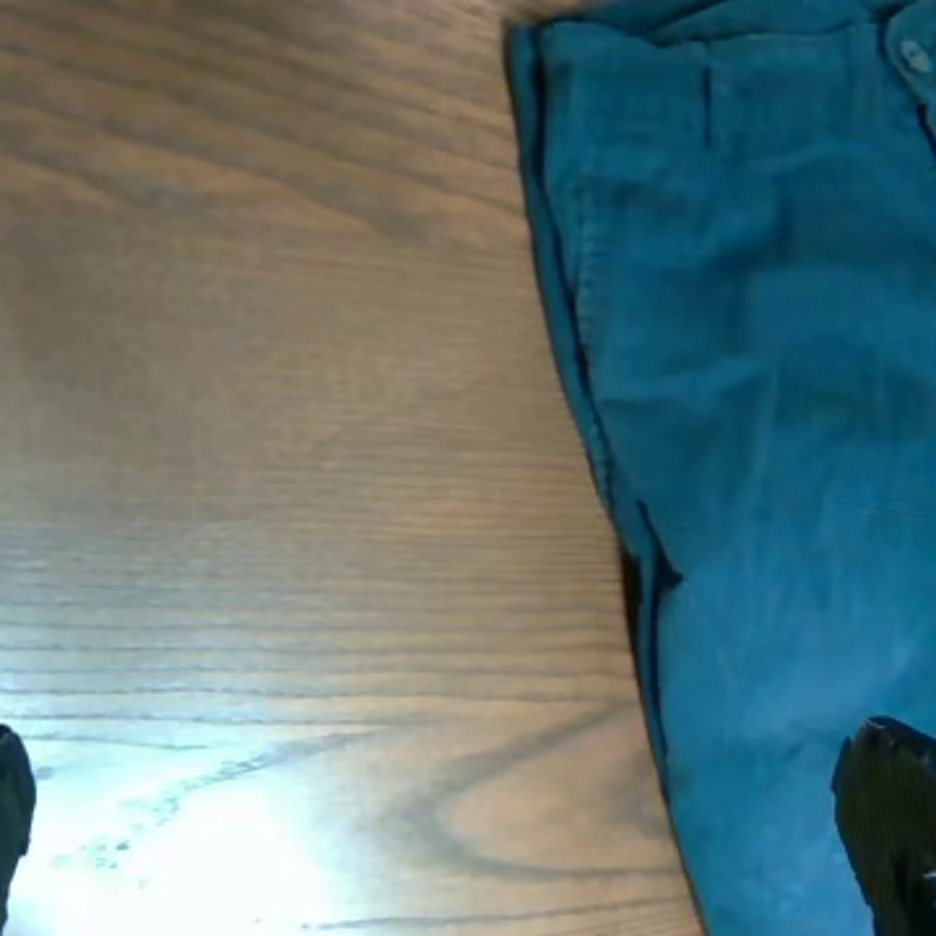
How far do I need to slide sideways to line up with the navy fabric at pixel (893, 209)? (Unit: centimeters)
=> Probably 20.1 cm right.
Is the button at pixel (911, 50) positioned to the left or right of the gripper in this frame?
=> I'm going with right.
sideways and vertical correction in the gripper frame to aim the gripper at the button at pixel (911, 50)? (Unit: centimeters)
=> Shift 20.9 cm right and 7.5 cm up.
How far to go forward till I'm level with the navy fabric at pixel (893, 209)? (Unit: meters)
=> Roughly 0.312 m.
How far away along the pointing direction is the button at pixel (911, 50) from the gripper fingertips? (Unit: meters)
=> Approx. 0.341 m.
